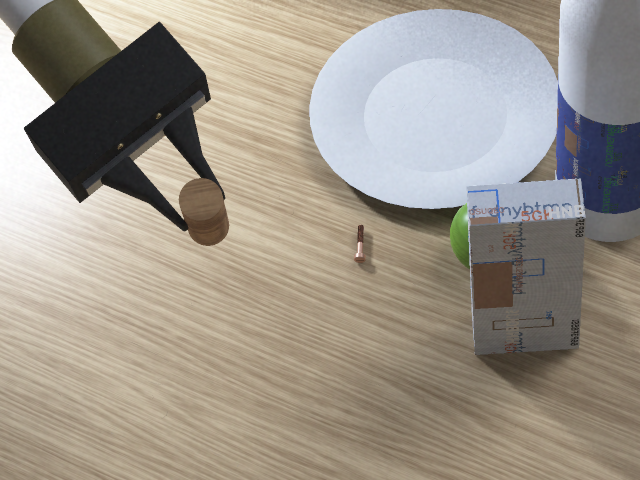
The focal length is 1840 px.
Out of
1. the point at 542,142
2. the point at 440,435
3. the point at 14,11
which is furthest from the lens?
the point at 542,142

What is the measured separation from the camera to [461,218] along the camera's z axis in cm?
144.2

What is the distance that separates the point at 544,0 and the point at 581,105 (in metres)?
0.298

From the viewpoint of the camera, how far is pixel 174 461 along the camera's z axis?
140.4cm

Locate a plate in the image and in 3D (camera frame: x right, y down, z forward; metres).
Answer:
(434,107), at (0.098, -0.113, 1.565)

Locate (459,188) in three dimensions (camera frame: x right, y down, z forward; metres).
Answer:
(0.114, -0.042, 1.506)

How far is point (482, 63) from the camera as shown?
5.198ft

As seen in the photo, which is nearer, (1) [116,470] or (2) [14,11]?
(2) [14,11]

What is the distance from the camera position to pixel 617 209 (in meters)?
1.440

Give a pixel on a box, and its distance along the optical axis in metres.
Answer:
(526, 265), 1.326 metres

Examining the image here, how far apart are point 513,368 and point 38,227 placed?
41.7 cm

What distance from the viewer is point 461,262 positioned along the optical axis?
145.6cm

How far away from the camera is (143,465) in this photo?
1404 millimetres

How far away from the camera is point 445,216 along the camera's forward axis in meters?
1.507

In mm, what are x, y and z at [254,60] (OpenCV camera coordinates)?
(-58, -158, 1617)

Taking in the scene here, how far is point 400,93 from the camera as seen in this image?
1.577 meters

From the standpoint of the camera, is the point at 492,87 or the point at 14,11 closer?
the point at 14,11

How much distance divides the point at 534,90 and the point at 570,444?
330 millimetres

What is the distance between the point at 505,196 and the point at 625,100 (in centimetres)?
11.8
